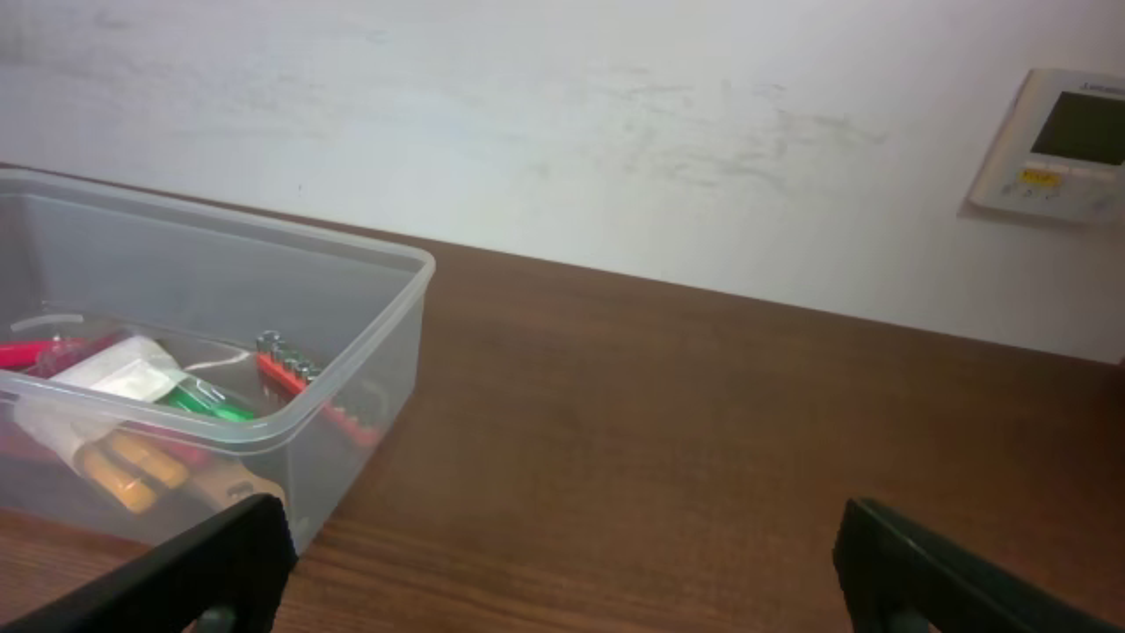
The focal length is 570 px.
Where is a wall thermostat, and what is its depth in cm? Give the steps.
Pixel: (1052, 174)
Edge pixels: (1044, 214), (1067, 70)
Apparent span = √((1067 − 1044)² + (214 − 70)²) = 146 px
Physical span ≈ 12.8 cm
Depth = focal length × physical span / apparent span = 570 × 12.8 / 146 = 50.0 cm
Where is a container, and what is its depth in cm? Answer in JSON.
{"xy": [194, 273], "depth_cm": 39.5}
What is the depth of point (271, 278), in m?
0.385
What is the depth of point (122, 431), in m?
0.218
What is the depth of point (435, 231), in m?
0.649
